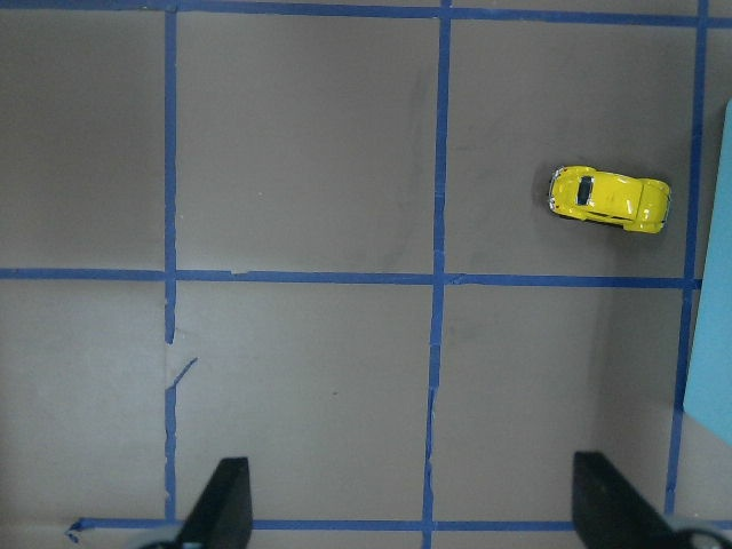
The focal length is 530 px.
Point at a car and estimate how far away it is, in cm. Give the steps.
Position in the image: (586, 193)
Edge pixels: (550, 187), (668, 210)
Size in the image = √((668 − 550)² + (210 − 187)²) = 120 px
True size ≈ 10.5 cm
Depth = focal length × true size ÷ size in the image = 530 × 10.5 ÷ 120 = 46.4 cm
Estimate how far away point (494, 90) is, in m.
0.482
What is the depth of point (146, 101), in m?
0.473
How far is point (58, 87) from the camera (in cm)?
47.0
